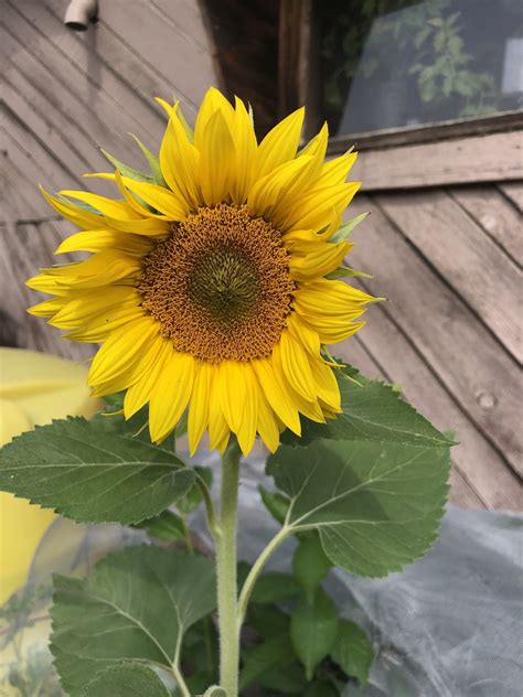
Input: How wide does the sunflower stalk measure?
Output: approx. 1.0 centimetres
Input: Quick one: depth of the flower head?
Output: approx. 51.4 centimetres
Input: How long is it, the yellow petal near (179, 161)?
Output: approx. 5.5 centimetres
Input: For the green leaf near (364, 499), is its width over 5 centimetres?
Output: yep
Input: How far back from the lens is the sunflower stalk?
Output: approx. 55.9 centimetres
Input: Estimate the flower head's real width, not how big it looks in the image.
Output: approx. 18.2 centimetres
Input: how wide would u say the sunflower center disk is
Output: approx. 8.2 centimetres
